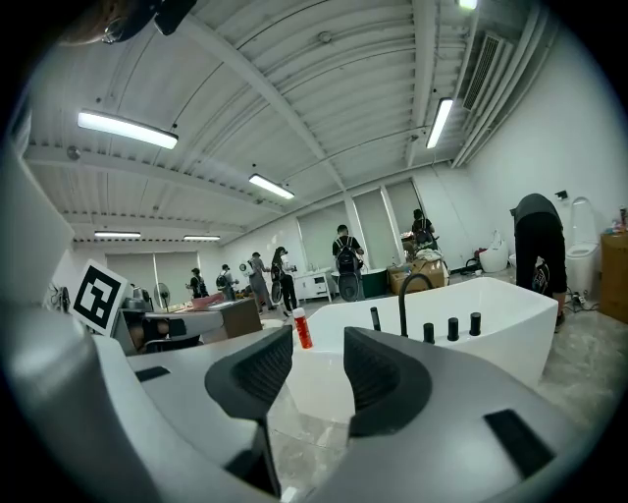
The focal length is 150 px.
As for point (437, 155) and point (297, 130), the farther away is point (437, 155).
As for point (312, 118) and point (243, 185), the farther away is point (243, 185).
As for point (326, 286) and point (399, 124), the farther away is point (326, 286).
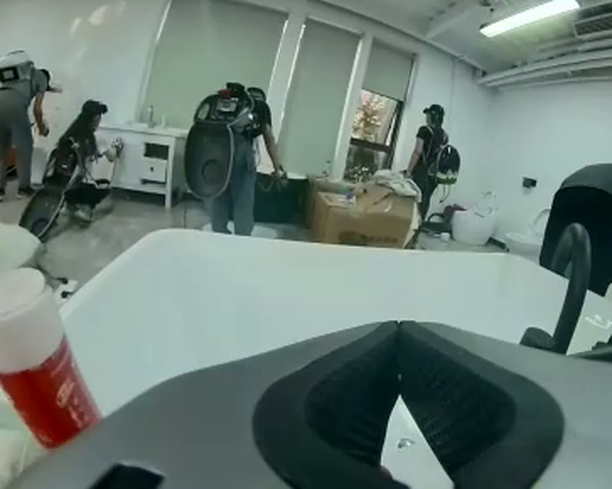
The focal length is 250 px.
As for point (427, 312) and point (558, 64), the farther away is point (558, 64).
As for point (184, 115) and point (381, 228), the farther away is point (184, 115).
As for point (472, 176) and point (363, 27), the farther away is point (472, 176).
